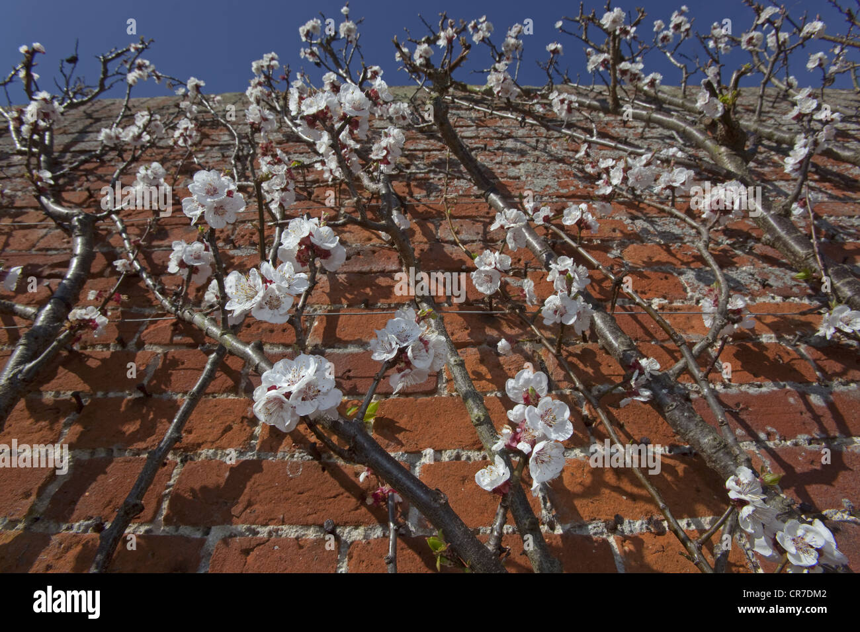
Input: Check the length of the red brick at <269, 494>. Tell me briefly.
Output: About 0.214m.
